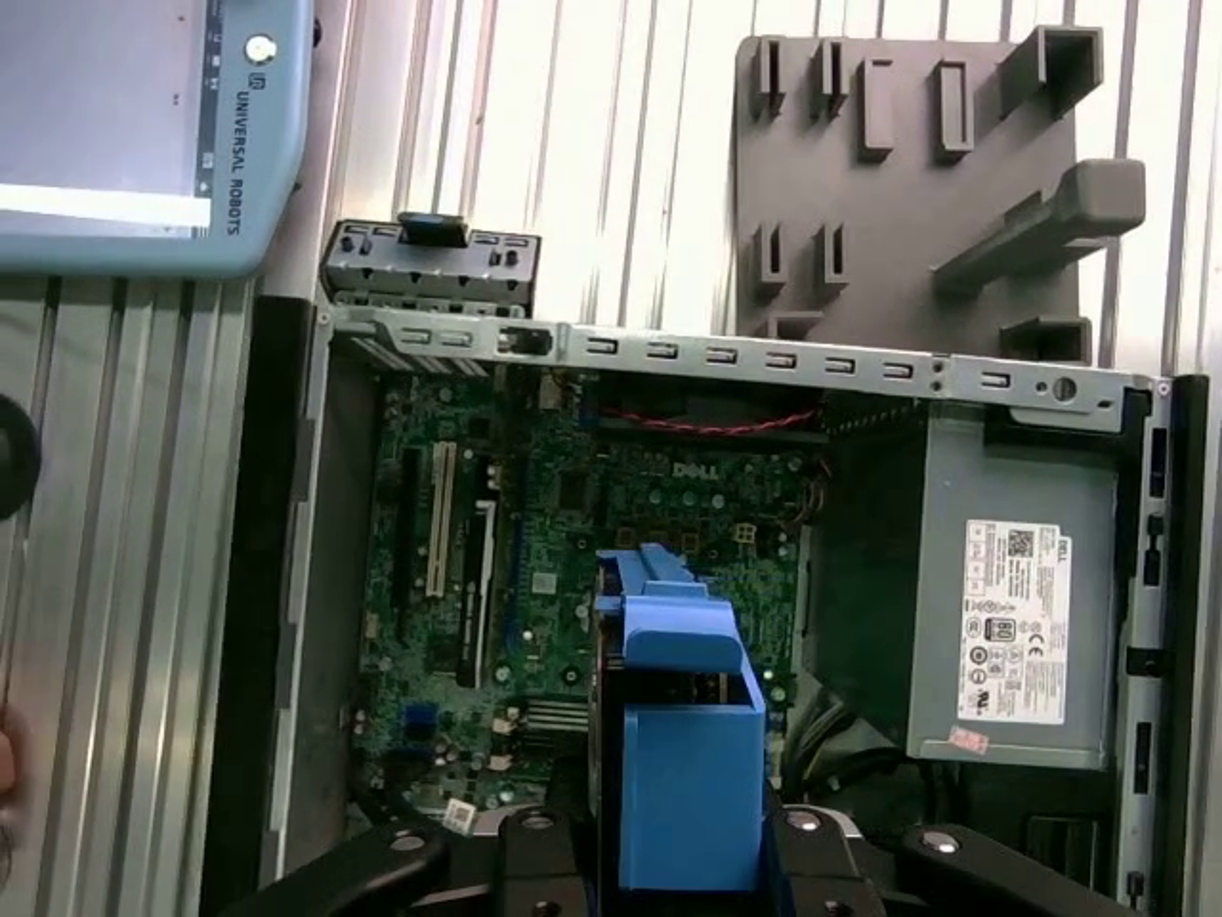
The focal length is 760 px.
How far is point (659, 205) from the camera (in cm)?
45.6
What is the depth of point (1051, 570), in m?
0.293
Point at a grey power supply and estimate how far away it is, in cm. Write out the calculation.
Pixel: (1012, 595)
Edges: (954, 756), (976, 407)
Size in the image = √((976 - 954)² + (756 - 407)²) = 350 px
Physical size ≈ 13.5 cm
Distance from the camera = focal length · physical size / size in the image = 760 · 13.5 / 350 = 29.3 cm
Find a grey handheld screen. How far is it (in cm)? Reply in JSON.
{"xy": [144, 125], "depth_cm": 41.5}
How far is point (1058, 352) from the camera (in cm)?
42.2
